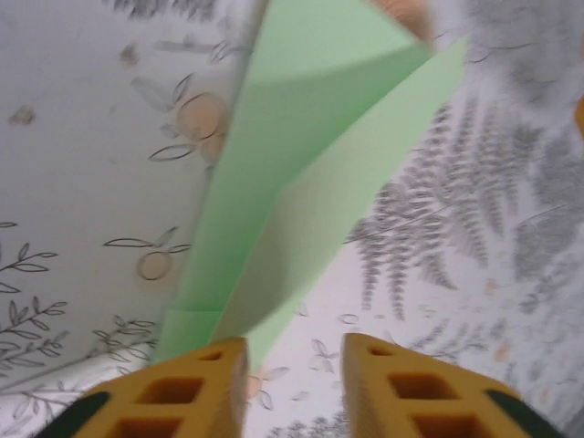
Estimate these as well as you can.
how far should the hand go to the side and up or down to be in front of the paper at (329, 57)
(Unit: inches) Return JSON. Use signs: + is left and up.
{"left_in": -0.4, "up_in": 2.7}
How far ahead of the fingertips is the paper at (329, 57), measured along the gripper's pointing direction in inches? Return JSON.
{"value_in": 2.2}
